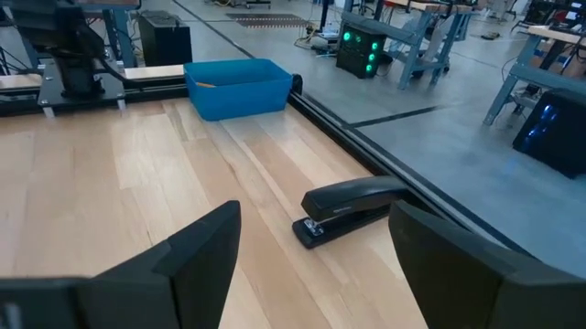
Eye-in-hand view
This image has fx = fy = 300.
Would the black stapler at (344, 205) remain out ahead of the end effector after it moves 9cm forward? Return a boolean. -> true
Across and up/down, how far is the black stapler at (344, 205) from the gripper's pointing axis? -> right by 4.7cm, down by 10.2cm
